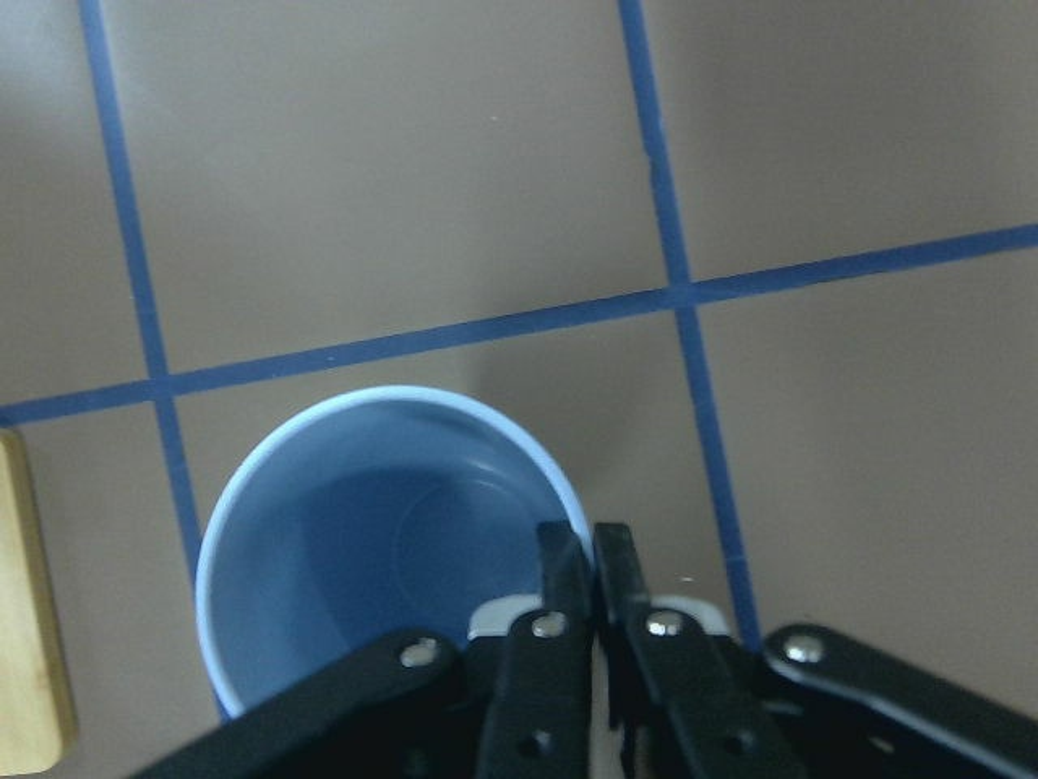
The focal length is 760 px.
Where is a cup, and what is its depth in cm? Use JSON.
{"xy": [386, 512], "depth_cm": 23.0}
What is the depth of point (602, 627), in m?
0.130
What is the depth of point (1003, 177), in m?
0.321
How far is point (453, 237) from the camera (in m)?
0.333
